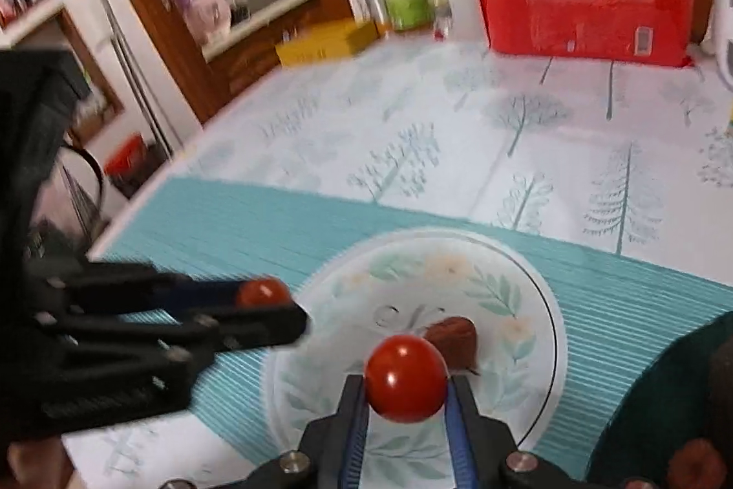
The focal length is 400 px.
Turned a quarter turn clockwise, would the small dark red fruit at <697, 471> sit above the rounder red tomato at <406, 379> in the picture? -> no
After turning the image a quarter turn counterclockwise, would the rounder red tomato at <406, 379> sit above or below the small dark red fruit at <697, 471>? -> below
